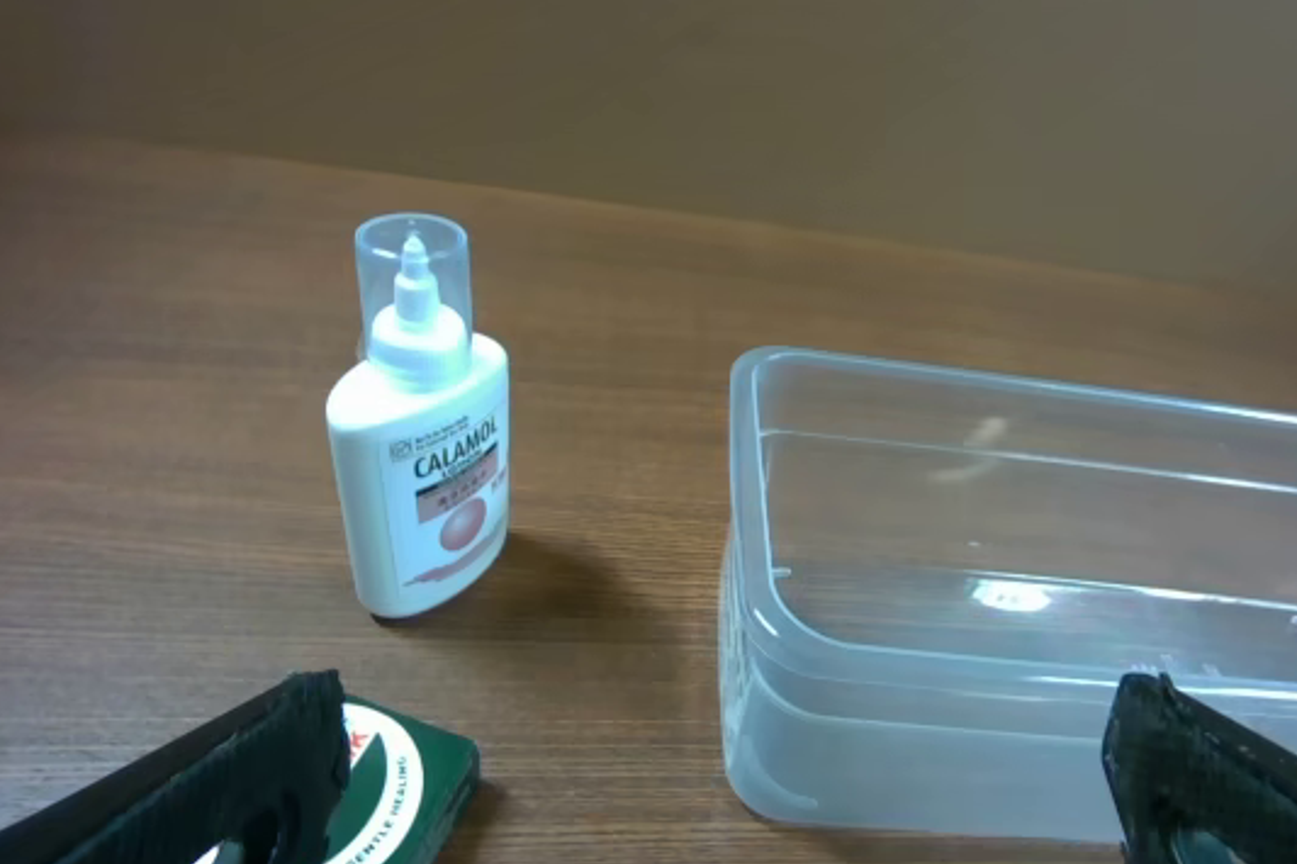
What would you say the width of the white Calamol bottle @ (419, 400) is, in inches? Roughly 2.2 inches
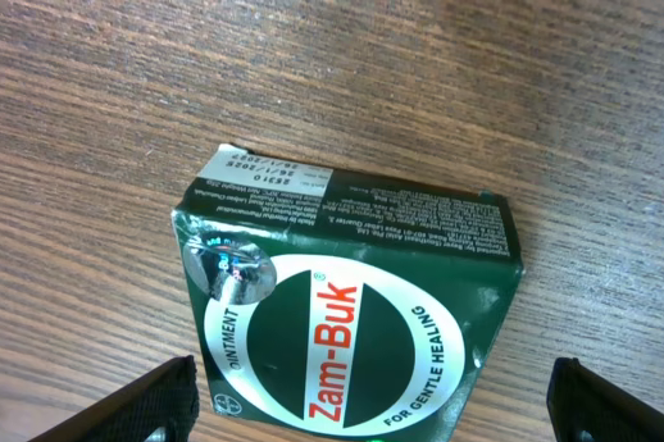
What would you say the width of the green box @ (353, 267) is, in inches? Roughly 2.3 inches
